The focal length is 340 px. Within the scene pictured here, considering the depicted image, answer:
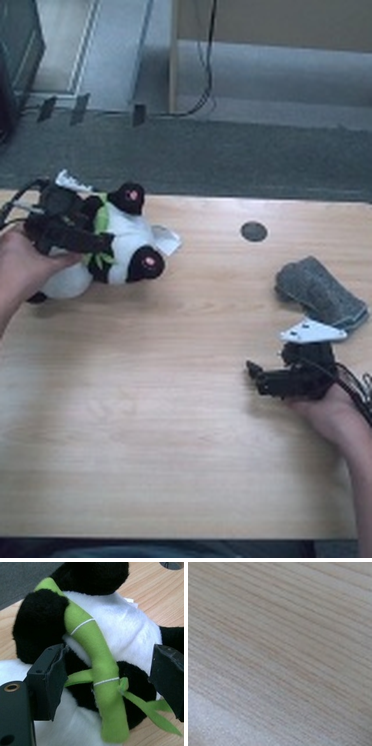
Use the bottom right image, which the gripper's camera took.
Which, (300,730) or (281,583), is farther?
(281,583)

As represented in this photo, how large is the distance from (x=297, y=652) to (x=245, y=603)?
29 mm

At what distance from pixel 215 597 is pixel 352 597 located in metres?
0.053

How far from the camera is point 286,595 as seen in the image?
5.33 inches

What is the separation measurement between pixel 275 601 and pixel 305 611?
12mm

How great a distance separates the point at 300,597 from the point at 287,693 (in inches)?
1.66

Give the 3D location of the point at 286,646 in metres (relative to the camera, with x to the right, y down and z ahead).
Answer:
(0.002, -0.003, 0.122)

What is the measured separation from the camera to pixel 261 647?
4.75 inches

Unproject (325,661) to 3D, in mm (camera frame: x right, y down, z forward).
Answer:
(15, 3, 120)

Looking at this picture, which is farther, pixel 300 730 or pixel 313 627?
pixel 313 627

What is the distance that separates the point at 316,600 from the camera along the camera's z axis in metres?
0.135

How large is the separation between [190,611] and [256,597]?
0.085 ft

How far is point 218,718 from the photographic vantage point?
10.4 centimetres

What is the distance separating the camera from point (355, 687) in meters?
0.115

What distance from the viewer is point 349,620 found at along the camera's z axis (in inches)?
5.16

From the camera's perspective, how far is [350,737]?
0.105 m

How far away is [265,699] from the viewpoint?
0.359 ft

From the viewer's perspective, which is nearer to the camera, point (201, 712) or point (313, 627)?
point (201, 712)

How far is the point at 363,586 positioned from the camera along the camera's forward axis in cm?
14.2

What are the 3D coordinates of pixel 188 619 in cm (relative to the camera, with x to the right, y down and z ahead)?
(-3.4, -1.3, 12.5)
